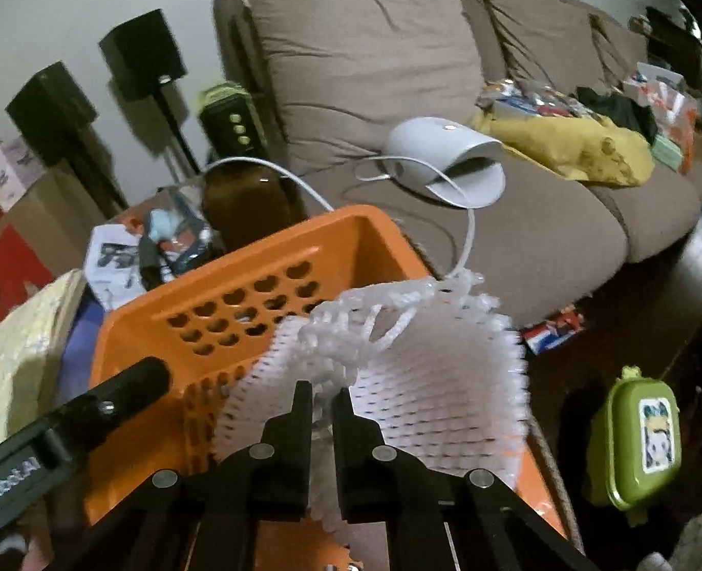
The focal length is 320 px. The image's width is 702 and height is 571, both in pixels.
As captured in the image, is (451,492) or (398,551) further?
(451,492)

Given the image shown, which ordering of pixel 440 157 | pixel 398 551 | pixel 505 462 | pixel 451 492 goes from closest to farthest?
pixel 398 551
pixel 451 492
pixel 505 462
pixel 440 157

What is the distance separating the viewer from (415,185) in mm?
474

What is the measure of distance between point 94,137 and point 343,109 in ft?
2.53

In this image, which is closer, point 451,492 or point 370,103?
point 451,492

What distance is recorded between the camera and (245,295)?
0.23m

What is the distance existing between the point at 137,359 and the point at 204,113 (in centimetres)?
24.7

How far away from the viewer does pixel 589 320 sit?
0.71 metres

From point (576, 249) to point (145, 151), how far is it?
112.8 centimetres

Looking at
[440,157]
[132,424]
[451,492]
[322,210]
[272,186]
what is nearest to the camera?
[451,492]

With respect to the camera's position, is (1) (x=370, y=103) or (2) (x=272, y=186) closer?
(2) (x=272, y=186)

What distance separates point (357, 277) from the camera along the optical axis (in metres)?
0.24

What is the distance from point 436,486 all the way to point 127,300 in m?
0.55

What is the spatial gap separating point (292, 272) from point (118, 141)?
0.95 metres

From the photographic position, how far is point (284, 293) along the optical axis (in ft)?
0.76

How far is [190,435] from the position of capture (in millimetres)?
206

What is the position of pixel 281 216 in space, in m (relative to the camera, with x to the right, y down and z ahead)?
(-0.065, -0.066, 0.289)

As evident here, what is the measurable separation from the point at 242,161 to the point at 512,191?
424 mm

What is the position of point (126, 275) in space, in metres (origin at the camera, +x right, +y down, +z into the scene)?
(-0.425, -0.027, 0.490)

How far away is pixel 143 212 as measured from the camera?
0.57 meters

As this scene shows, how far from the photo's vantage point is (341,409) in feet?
0.33

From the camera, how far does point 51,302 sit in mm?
188

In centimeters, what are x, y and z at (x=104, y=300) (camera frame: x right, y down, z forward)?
(-42.8, 1.8, 42.9)
